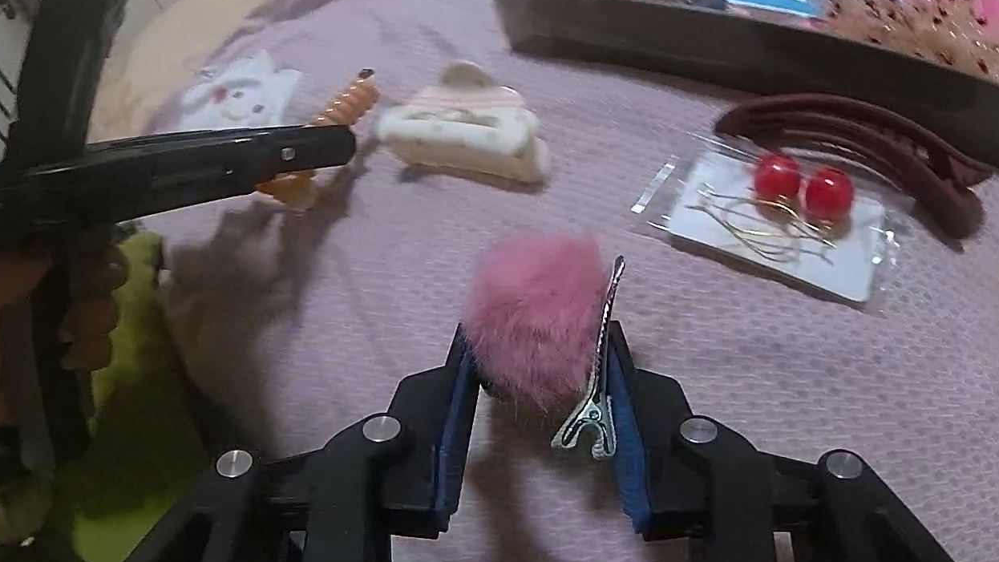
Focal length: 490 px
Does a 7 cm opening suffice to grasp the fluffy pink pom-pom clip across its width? Yes.
